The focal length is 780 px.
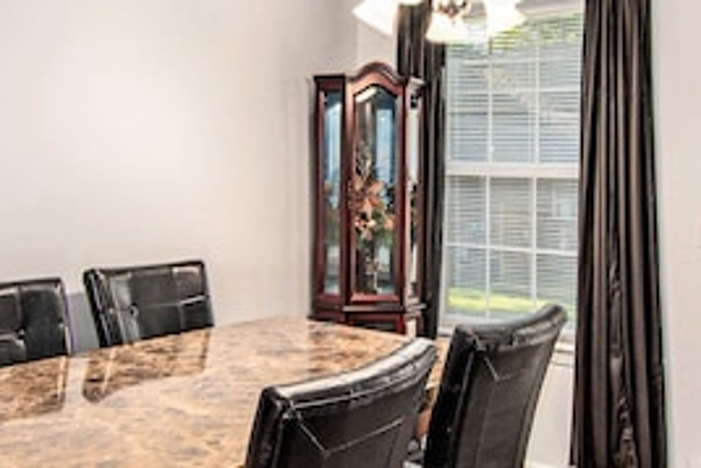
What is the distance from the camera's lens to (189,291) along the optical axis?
2.72 meters

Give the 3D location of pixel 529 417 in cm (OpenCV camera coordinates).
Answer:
(46, 46, 197)

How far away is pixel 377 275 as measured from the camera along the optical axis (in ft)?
11.4

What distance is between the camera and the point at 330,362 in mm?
2097

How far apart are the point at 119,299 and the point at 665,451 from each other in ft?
7.33

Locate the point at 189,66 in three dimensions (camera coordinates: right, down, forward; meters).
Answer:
(-0.63, -0.66, 3.07)

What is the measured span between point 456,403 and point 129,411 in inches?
26.9

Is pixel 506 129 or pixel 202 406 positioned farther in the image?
pixel 506 129

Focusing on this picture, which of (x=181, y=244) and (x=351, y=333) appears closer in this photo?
(x=351, y=333)

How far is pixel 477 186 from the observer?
3768 millimetres

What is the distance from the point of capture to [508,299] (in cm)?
371

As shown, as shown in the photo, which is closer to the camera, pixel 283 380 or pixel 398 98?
pixel 283 380

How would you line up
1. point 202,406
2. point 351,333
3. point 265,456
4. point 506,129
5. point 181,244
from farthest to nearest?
1. point 506,129
2. point 181,244
3. point 351,333
4. point 202,406
5. point 265,456

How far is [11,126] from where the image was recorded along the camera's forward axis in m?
2.45

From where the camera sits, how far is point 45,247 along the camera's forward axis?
256 cm

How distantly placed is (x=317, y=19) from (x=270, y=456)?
2918 millimetres

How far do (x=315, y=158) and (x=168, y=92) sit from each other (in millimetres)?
779

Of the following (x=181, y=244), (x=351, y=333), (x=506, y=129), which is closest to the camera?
(x=351, y=333)

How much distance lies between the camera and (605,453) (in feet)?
10.6

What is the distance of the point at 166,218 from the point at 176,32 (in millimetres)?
717

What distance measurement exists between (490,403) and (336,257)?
5.86 feet

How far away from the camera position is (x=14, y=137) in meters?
2.45

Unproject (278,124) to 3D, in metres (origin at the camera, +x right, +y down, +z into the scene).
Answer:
(-0.32, -0.50, 3.52)
